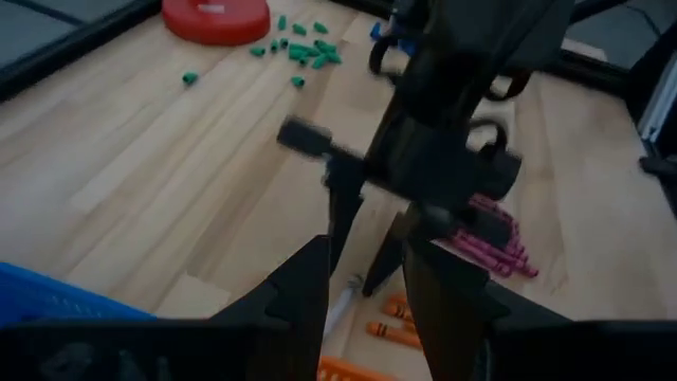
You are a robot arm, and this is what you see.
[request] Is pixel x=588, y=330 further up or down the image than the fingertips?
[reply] In the image, pixel x=588, y=330 appears further down.
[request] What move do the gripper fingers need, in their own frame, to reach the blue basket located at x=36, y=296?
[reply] I can touch the blue basket with my fingertips by moving 188 millimeters left, 69 millimeters down and 68 millimeters forward.
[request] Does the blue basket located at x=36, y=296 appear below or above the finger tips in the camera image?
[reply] The blue basket located at x=36, y=296 appears below the finger tips in the camera image.
